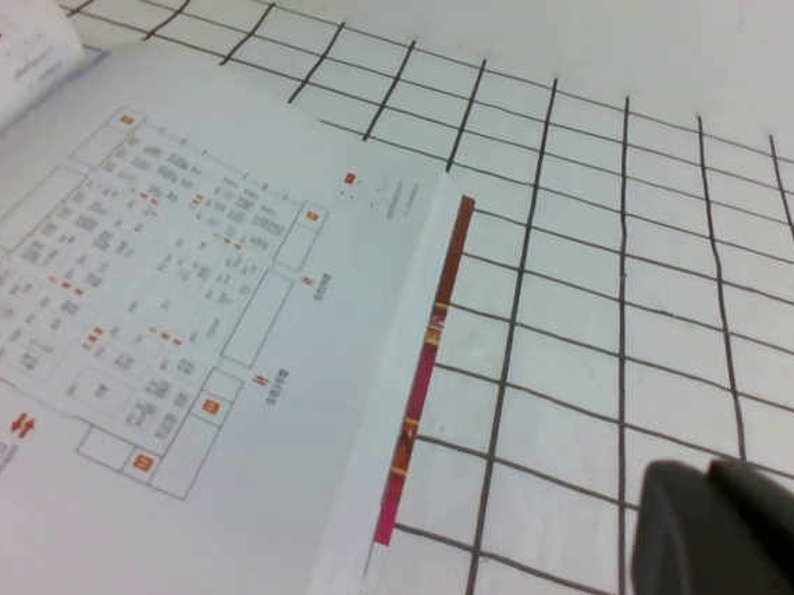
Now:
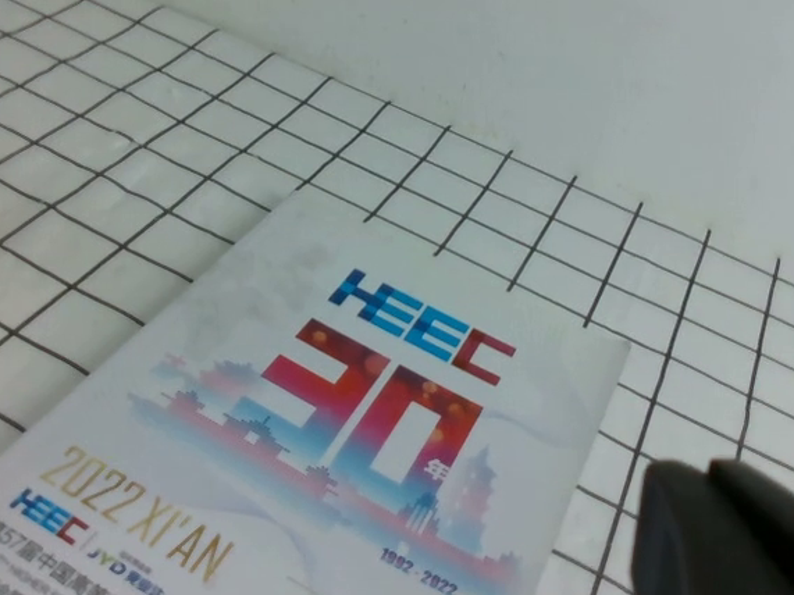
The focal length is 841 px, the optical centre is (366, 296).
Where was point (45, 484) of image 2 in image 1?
out of view
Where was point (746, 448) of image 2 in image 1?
[626, 257]
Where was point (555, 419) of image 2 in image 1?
[431, 244]
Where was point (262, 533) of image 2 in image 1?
[112, 385]
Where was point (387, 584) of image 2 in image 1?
[270, 416]
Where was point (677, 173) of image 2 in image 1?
[516, 18]
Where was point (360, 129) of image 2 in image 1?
[178, 11]
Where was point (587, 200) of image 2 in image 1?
[431, 60]
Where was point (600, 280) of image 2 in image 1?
[456, 128]
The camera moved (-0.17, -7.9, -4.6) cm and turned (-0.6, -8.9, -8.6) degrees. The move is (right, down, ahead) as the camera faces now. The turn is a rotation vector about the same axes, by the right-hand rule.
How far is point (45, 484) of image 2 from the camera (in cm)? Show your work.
Match in image 1: out of view, so can't triangulate
Estimated depth: about 34.2 cm
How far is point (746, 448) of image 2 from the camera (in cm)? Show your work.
Match in image 1: (626, 257)
Lens distortion: small
Corrected for the turn = (626, 257) rotated by (0.6, 8.9, 8.6) degrees = (781, 297)
Disparity in y = 297 - 448 = -151 px
Pixels from centre = 297 - 296 = 1 px
Depth = (focal length * move down - pixels from centre * move ahead) / disparity = (841 * (-7.9) - 1 * (-4.6)) / (-151) = (-6643.9 - (-4.6)) / (-151) = -6639.3 / (-151) = 44.0 cm
